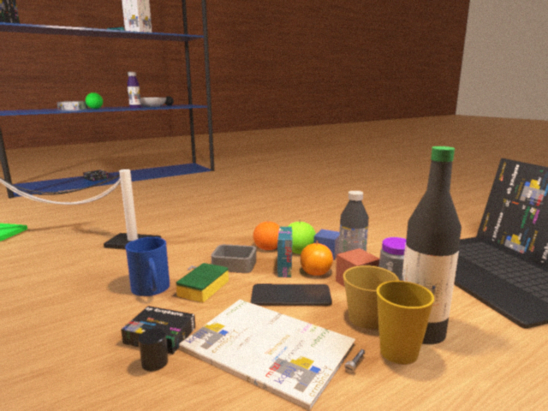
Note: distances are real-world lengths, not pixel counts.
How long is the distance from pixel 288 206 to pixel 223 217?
0.228 m

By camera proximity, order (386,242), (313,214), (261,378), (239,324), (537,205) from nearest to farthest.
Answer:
1. (261,378)
2. (239,324)
3. (386,242)
4. (537,205)
5. (313,214)

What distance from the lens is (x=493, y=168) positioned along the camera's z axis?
188.6 cm

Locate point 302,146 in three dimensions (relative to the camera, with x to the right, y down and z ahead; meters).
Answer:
(0.186, -0.381, 2.564)

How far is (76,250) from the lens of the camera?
3.199 ft

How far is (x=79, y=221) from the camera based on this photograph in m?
1.184

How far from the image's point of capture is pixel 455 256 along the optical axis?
58.3cm

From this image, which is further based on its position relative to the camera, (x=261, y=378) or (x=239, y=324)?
(x=239, y=324)

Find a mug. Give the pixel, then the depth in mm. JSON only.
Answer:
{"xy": [148, 266], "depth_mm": 745}

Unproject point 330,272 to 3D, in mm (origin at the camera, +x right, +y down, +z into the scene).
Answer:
(121, 145, 852)

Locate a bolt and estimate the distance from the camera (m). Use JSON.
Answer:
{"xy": [352, 364], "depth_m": 0.552}

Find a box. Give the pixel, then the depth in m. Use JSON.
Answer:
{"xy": [163, 319], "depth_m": 0.636}

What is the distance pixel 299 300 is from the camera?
28.71 inches

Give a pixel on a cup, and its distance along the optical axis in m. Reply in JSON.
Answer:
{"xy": [363, 298], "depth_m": 0.631}

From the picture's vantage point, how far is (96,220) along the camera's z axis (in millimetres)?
1190

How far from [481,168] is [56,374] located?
6.254 feet

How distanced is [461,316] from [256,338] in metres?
0.363

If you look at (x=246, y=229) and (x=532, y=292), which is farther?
(x=246, y=229)

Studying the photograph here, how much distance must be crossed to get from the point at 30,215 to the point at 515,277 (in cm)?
133.3

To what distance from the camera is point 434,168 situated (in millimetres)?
564

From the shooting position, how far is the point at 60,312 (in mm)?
710
